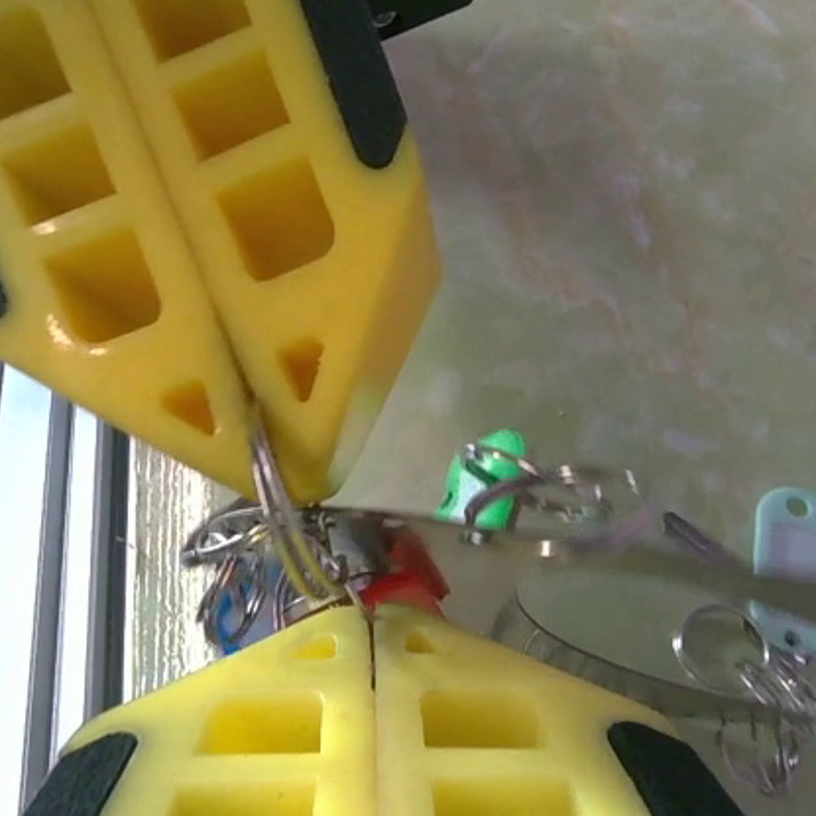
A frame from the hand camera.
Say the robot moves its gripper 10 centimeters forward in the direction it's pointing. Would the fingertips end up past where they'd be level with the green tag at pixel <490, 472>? no
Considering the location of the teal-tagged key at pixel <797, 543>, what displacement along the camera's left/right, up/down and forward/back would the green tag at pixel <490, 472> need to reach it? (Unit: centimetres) right: 8.9 centimeters, down: 1.9 centimeters and back: 1.4 centimeters
